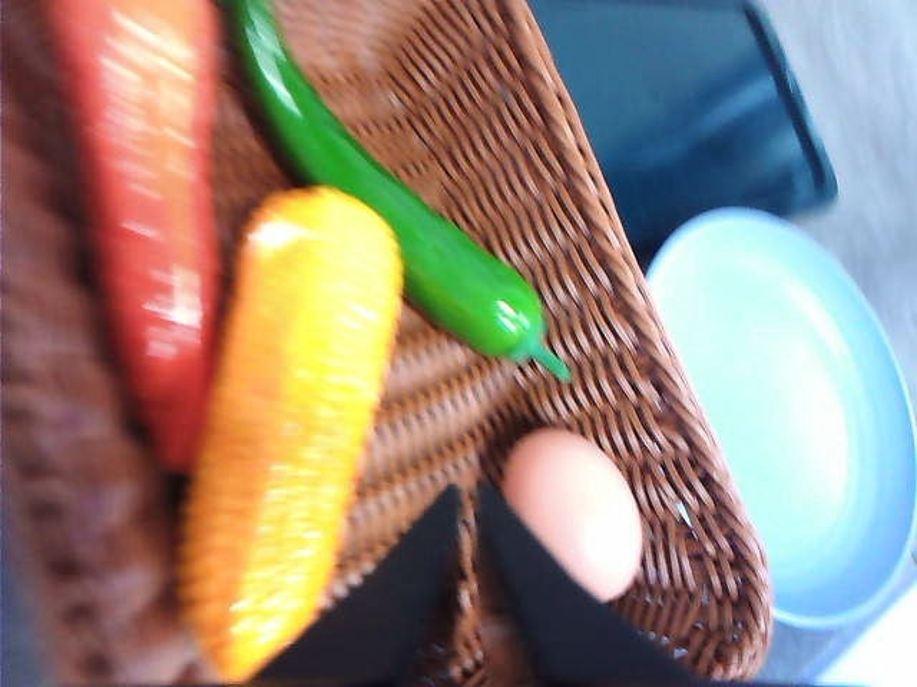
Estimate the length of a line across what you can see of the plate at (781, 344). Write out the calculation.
Actual size ≈ 21.5 cm
Edge pixels: (729, 209), (879, 601)
Apparent size = √((879 - 729)² + (601 - 209)²) = 420 px
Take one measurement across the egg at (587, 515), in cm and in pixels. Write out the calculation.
Actual size ≈ 5.7 cm
Edge pixels: (523, 440), (636, 571)
Apparent size = √((636 - 523)² + (571 - 440)²) = 173 px
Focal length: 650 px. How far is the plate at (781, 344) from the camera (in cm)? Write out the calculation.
Depth = focal length · actual size / apparent size = 650 · 21.5 / 420 = 33.3 cm
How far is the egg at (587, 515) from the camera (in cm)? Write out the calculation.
Depth = focal length · actual size / apparent size = 650 · 5.7 / 173 = 21.4 cm
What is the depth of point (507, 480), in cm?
22.9
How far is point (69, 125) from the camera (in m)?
0.18
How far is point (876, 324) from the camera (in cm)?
40.7
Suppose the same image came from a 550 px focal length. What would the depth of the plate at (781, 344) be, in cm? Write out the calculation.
Depth = focal length · actual size / apparent size = 550 · 21.5 / 420 = 28.2 cm
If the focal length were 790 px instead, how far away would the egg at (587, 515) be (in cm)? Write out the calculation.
Depth = focal length · actual size / apparent size = 790 · 5.7 / 173 = 26.0 cm
